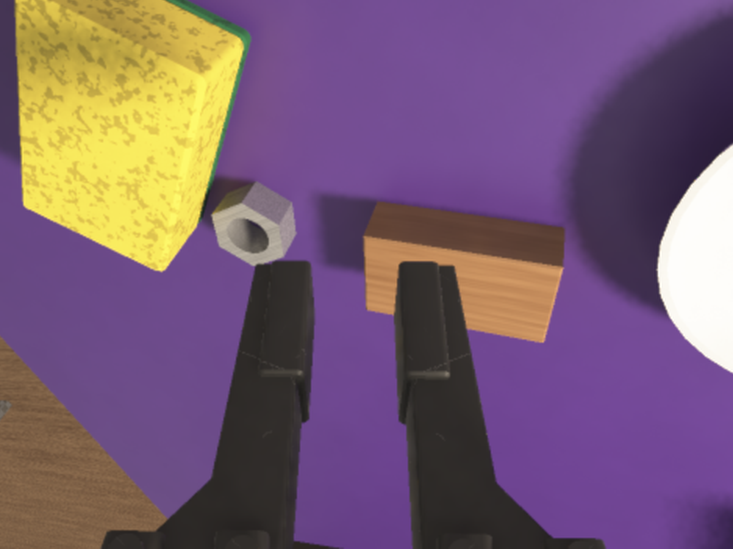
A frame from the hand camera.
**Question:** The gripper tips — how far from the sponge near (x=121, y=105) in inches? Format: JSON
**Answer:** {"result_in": 5.5}

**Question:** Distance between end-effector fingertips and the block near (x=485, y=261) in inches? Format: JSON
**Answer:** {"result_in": 5.0}

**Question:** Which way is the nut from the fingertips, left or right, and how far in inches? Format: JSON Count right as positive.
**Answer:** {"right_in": -1.9}

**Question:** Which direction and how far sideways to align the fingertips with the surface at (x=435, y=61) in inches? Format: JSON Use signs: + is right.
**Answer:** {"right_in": 1.1}

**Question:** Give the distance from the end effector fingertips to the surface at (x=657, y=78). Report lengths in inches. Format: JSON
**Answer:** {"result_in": 5.5}

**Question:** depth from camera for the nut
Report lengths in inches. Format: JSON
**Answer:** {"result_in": 11.4}

